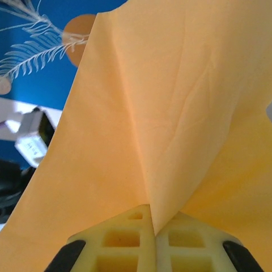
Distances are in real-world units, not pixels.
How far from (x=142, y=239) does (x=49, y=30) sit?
67.8 cm

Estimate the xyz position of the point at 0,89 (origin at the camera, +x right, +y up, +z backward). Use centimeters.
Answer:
(-35.9, 12.5, -61.4)

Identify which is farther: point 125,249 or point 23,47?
point 23,47

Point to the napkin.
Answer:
(187,113)

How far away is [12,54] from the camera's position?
596mm

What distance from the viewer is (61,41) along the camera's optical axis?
0.642 metres

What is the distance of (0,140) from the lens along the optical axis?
0.681 meters

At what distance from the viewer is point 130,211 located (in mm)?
83

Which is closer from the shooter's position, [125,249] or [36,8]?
[125,249]

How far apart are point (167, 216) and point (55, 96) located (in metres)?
0.679

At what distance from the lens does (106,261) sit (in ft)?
0.198

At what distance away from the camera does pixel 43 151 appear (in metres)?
0.256

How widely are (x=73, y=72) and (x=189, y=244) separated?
0.691 metres

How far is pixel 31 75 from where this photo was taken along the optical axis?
638 mm

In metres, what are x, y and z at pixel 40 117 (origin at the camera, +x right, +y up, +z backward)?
(-0.110, 0.021, -0.264)

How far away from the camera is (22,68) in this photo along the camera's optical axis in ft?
2.033

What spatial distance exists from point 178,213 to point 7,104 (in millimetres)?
676

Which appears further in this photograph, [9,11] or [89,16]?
[89,16]
